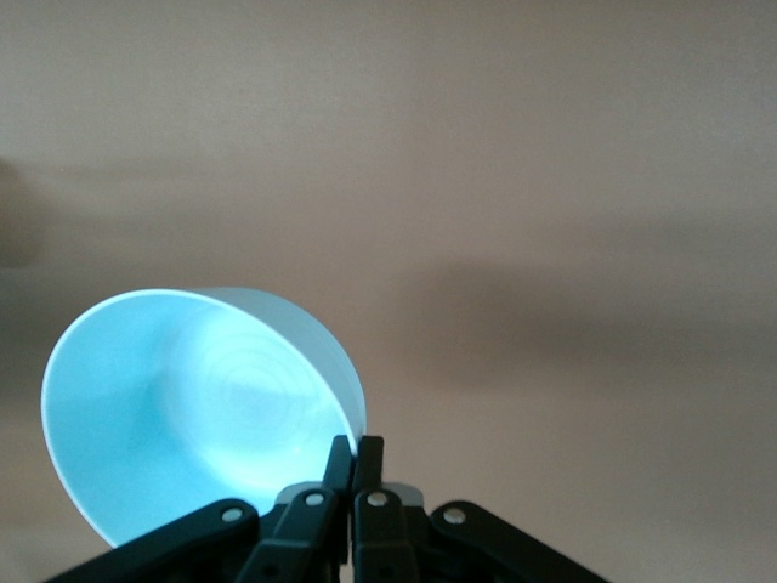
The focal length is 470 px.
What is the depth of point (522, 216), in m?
0.413
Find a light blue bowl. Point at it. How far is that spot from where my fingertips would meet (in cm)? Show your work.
Where the fingertips would meet: at (360, 464), depth ~ 16.4 cm
Light blue bowl: at (190, 400), depth ~ 19.9 cm
Ahead = object depth - fingertip depth = 19.9 - 16.4 = 3.5 cm
Right of the fingertips ~ -7.5 cm
Down from the fingertips ~ -1.4 cm
Straight-line distance = sqrt(ahead**2 + right**2 + down**2) = sqrt(3.5**2 + (-7.5)**2 + (-1.4)**2) = 8.4 cm
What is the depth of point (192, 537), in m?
0.102
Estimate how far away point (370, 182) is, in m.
0.423
